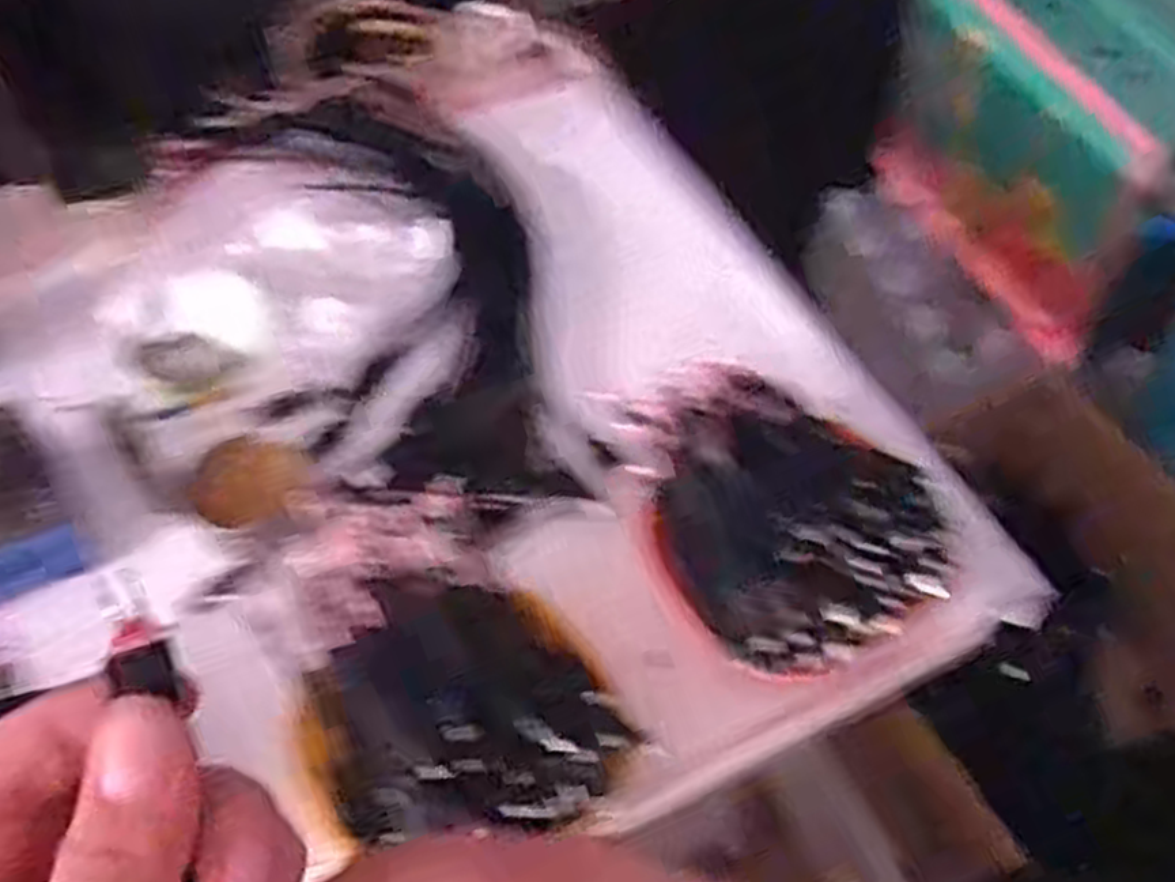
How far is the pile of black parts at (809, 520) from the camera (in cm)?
54.0
